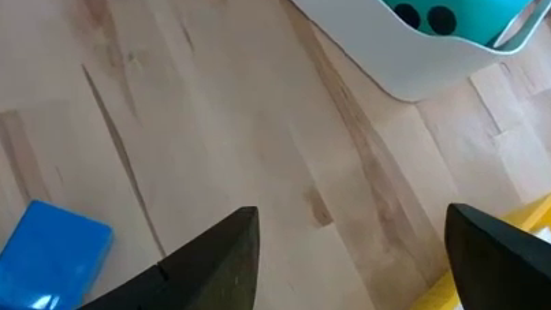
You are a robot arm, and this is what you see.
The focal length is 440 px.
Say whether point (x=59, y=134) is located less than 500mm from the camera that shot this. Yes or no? Yes
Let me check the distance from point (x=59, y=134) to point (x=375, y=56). 171mm
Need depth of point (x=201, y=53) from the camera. 251mm
